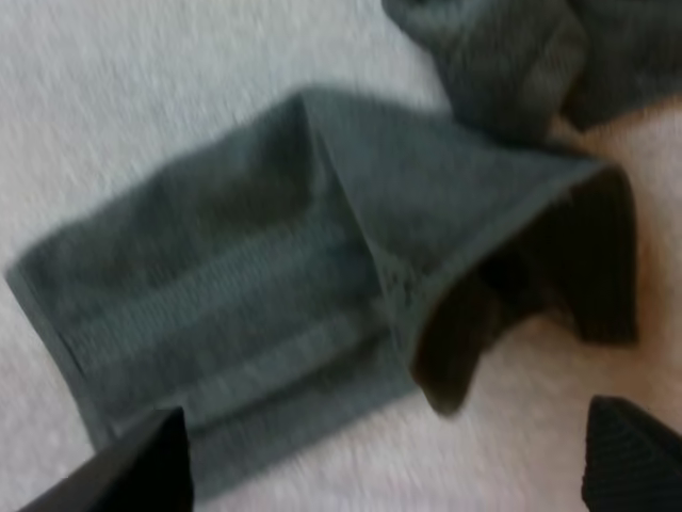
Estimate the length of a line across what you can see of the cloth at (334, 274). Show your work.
Actual size ≈ 15.0 cm
Edges: (269, 110), (386, 401)
Apparent size = √((386 - 269)² + (401 - 110)²) = 314 px
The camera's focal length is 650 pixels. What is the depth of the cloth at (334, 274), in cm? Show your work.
Distance = focal length × actual size / apparent size = 650 × 15.0 / 314 = 31.1 cm
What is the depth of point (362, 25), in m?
0.324
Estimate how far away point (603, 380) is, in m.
0.297
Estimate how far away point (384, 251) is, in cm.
23.9
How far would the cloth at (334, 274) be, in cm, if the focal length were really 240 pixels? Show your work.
Distance = focal length × actual size / apparent size = 240 × 15.0 / 314 = 11.5 cm
